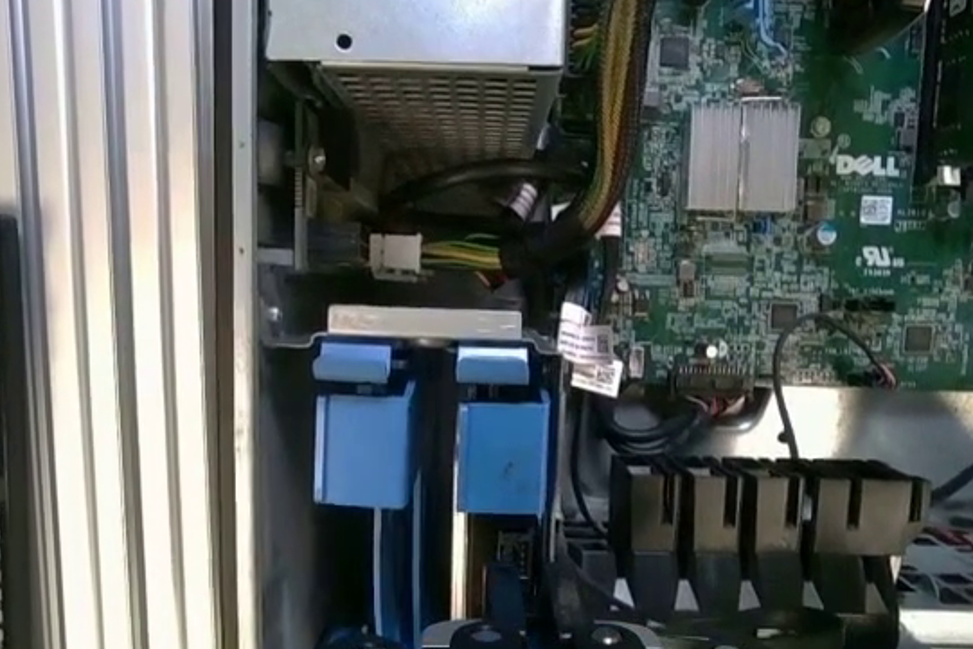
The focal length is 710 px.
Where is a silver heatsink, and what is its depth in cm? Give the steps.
Location: (743, 142)
Opposite edges: (687, 156), (797, 156)
Size in the image = 797 - 687 = 110 px
Actual size ≈ 4.4 cm
Distance = focal length × actual size / size in the image = 710 × 4.4 / 110 = 28.4 cm
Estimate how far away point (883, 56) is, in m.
0.287
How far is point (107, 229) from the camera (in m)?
0.321
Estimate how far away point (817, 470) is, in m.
0.241
